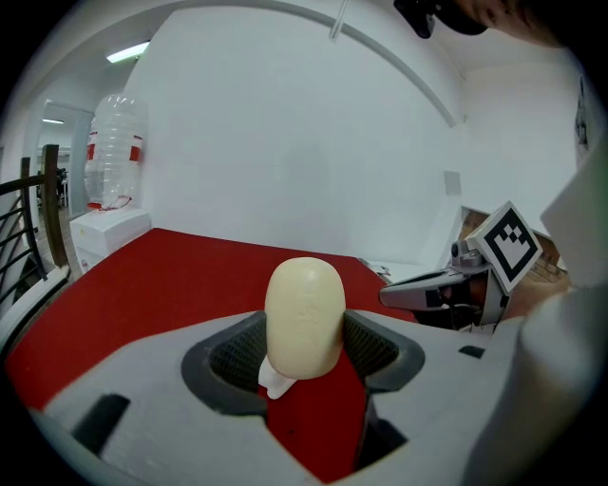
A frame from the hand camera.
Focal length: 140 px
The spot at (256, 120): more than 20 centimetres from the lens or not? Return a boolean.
true
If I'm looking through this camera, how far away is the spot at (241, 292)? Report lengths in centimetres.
The z-distance from the camera to the spot at (241, 292) is 36.8 centimetres.
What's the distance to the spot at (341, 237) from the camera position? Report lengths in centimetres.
The spot at (341, 237) has a depth from the camera of 82.4 centimetres.
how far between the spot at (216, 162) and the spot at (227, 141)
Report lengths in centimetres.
In the real scene, the spot at (216, 162) and the spot at (227, 141) are separated by 10.4 centimetres, point to point.
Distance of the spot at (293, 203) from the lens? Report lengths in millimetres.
The depth of the spot at (293, 203) is 680 millimetres.
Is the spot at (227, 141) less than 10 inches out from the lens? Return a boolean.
false
